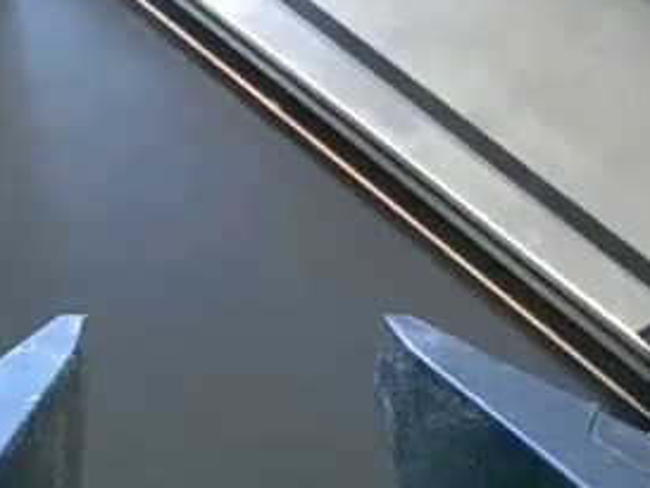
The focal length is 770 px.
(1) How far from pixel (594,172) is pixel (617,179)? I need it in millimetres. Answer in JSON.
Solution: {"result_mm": 62}
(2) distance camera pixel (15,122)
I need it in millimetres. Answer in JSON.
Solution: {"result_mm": 476}
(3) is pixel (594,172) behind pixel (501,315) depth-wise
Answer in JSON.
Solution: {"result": true}
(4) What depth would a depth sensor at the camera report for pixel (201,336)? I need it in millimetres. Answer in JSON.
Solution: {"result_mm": 430}
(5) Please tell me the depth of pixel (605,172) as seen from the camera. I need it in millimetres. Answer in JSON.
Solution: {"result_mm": 2000}
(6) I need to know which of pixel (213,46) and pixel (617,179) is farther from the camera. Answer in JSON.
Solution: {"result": "pixel (617,179)"}
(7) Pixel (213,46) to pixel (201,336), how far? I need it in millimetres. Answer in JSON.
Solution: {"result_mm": 239}
